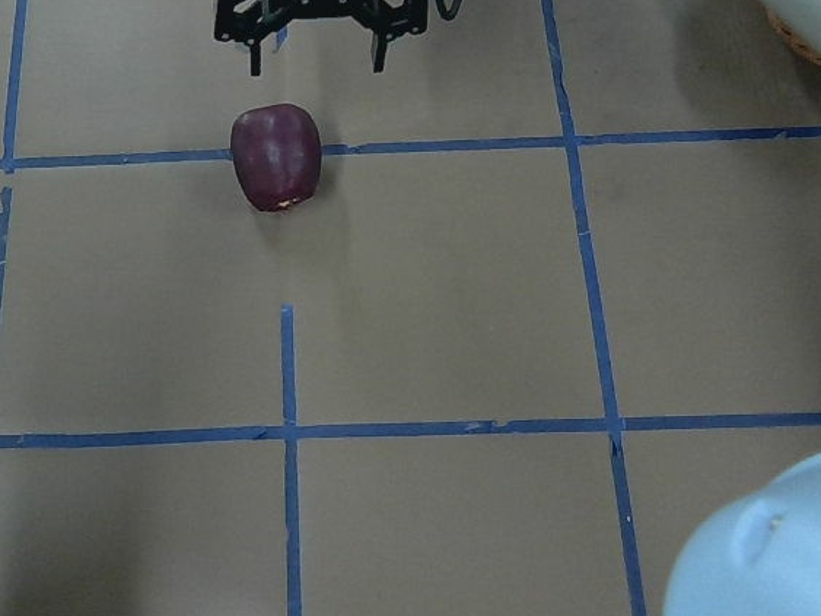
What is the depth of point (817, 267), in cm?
81.9
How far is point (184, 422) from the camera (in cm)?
79.5
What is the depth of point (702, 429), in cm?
77.1
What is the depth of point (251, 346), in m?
0.818
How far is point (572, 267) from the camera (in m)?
0.829
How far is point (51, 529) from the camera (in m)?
0.767
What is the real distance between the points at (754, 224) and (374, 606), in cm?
43.3
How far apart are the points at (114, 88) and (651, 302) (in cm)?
48.9
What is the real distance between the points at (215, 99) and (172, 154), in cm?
6.2
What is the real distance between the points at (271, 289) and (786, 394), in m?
0.402
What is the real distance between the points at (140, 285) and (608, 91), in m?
0.440
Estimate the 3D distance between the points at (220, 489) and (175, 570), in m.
0.065
